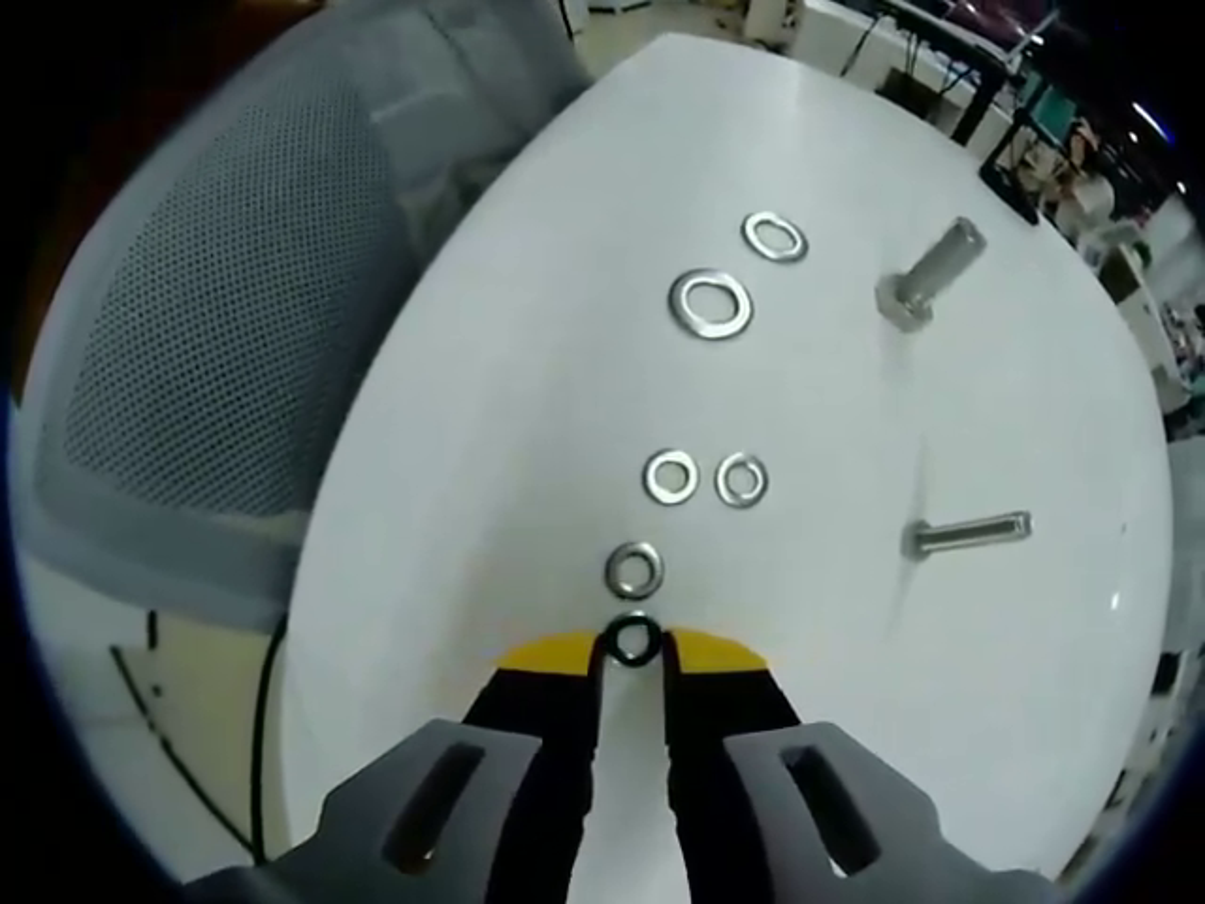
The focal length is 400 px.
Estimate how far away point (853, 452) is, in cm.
13.6
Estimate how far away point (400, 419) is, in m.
0.140
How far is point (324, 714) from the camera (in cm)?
10.8
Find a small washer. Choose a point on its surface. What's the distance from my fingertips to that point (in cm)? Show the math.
Where the fingertips would meet: pixel (629, 643), depth ≈ 12.5 cm
Small washer: pixel (742, 460), depth ≈ 13.5 cm
Ahead = object depth - fingertip depth = 13.5 - 12.5 = 1.0 cm
Right of the fingertips ≈ 4.0 cm
Down from the fingertips ≈ -6.2 cm
Distance = √(ahead² + right² + down²) = √(1.0² + 4.0² + (-6.2)²) = 7.4 cm
